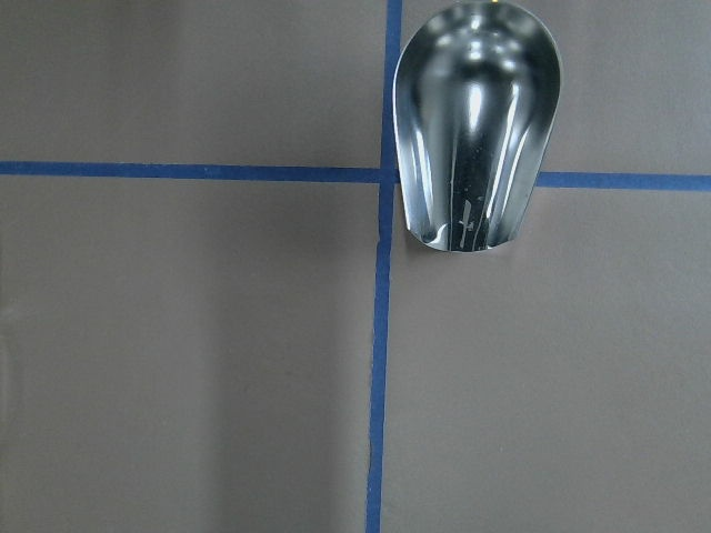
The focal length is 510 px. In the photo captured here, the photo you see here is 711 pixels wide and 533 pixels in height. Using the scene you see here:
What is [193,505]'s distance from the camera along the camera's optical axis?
370mm

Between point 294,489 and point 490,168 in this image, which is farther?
point 294,489

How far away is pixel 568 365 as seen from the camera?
0.342 m

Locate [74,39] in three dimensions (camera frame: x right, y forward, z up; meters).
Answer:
(-0.202, 0.366, 0.162)

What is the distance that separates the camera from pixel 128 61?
0.363m

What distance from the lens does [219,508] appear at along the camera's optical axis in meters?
0.368

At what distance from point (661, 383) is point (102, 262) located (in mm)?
393

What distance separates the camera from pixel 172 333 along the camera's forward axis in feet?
1.203

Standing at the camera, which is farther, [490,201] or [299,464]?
[299,464]

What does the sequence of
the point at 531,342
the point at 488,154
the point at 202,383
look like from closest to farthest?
the point at 488,154 < the point at 531,342 < the point at 202,383

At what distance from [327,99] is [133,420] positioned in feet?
0.876

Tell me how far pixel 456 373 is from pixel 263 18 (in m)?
0.277

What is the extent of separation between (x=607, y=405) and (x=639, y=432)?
0.027 meters

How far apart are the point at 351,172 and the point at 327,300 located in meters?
0.089

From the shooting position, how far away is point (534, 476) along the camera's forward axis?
1.135 ft

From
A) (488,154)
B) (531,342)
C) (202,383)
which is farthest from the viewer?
(202,383)

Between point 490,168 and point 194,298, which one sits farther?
point 194,298

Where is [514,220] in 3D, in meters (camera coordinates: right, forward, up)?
(0.098, 0.318, 0.028)

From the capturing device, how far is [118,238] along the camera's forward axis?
0.368 metres

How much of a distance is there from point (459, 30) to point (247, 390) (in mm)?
271

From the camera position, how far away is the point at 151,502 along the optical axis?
0.372m

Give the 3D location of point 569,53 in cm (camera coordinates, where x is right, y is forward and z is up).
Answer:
(13.8, 33.4, 13.8)

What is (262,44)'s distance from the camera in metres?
0.354
